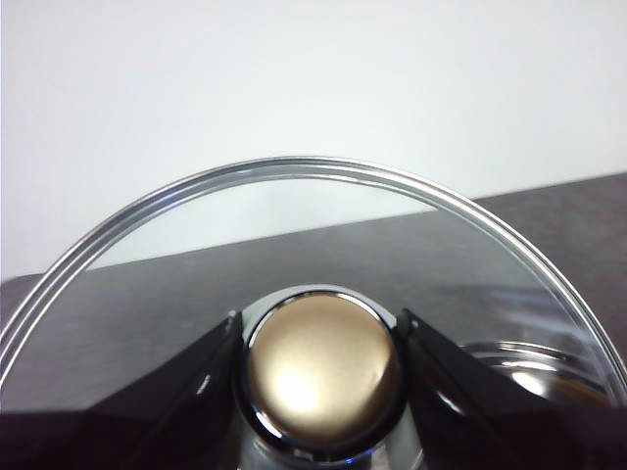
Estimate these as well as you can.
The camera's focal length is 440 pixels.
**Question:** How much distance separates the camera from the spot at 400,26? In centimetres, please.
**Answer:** ~68.2 cm.

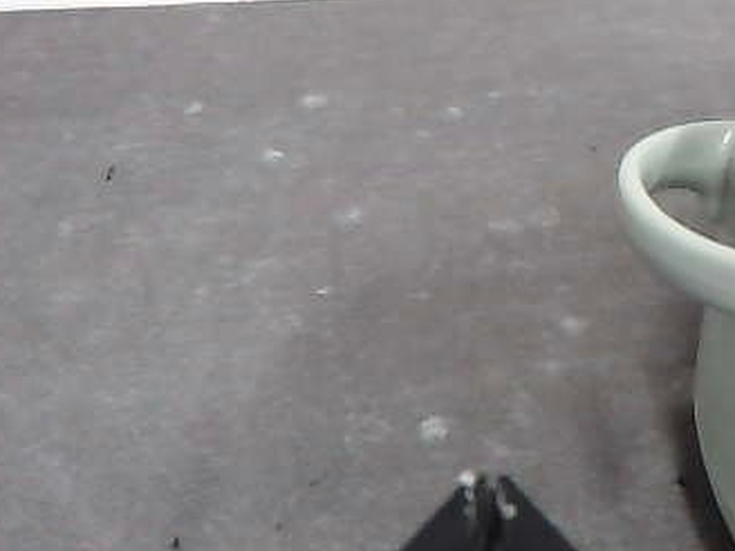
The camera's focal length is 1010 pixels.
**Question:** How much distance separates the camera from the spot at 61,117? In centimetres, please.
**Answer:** ~58.8 cm.

